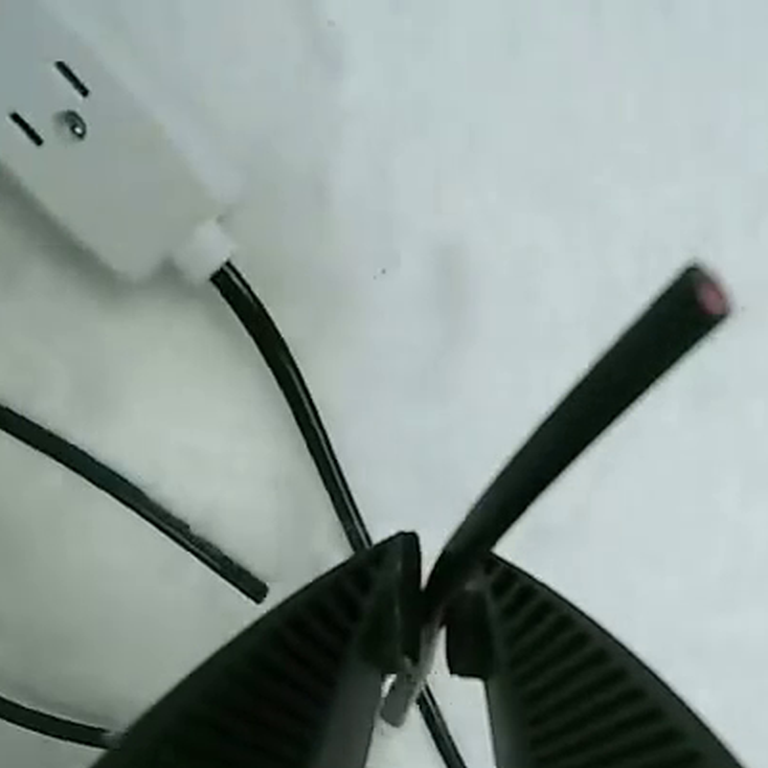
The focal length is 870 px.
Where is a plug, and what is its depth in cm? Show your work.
Position in the image: (64, 113)
Opposite edges: (35, 197), (148, 85)
Span in the image = sqrt((148 - 35)**2 + (197 - 85)**2) = 159 px
True span ~ 2.7 cm
Distance from the camera = focal length * true span / span in the image = 870 * 2.7 / 159 = 14.8 cm
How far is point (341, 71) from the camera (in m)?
0.161
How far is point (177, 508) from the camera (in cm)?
19.2
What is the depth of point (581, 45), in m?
0.159
